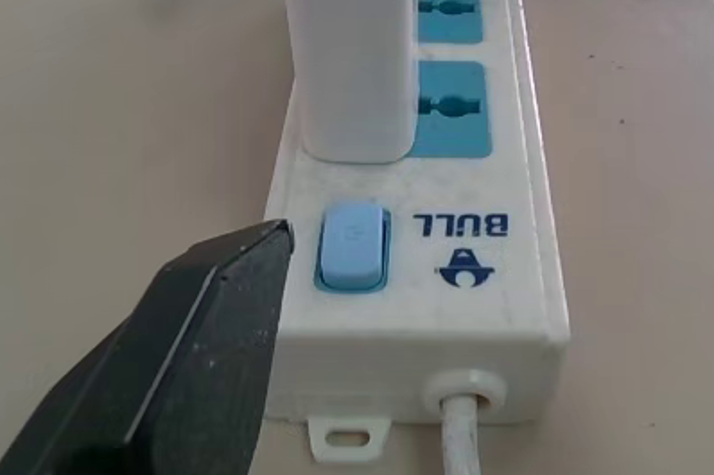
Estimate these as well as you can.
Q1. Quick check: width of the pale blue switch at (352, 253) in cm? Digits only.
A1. 1.2

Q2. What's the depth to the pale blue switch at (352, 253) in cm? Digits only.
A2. 12.8

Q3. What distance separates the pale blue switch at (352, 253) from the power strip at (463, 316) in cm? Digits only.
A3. 2.3

